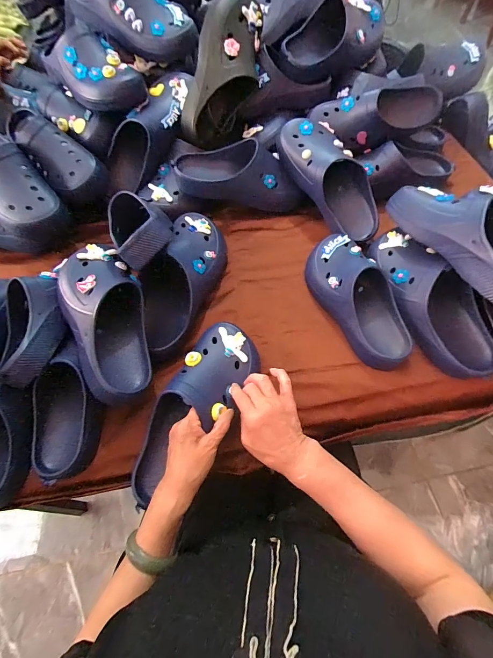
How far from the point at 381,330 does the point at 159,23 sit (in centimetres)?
74.9

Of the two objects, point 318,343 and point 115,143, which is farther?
point 115,143

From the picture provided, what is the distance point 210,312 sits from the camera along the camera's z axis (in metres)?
0.569

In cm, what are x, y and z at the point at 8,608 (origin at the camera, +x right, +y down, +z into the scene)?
(-67.6, 79.1, 89.8)

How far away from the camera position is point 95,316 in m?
0.445

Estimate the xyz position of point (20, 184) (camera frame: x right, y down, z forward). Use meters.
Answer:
(-0.449, -0.288, 0.629)

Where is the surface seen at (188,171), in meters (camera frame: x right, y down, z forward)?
(-0.122, -0.329, 0.660)

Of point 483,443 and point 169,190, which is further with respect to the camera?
point 483,443

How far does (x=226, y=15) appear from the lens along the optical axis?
594 millimetres

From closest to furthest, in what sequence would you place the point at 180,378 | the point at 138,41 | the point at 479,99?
the point at 180,378
the point at 138,41
the point at 479,99

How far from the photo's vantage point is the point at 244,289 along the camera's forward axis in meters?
0.602

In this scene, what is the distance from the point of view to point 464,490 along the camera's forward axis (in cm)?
97.2

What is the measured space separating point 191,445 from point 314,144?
1.896ft

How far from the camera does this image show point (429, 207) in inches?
19.22

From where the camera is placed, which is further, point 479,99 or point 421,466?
point 421,466

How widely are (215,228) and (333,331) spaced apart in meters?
0.307

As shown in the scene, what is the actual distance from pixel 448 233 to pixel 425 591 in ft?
1.442

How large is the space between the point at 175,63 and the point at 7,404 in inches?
29.91

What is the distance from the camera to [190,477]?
38.0cm

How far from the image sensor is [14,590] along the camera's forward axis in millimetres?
913

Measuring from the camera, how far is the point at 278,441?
1.267 ft

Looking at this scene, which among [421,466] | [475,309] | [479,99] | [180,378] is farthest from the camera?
[421,466]

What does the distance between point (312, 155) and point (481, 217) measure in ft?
1.035
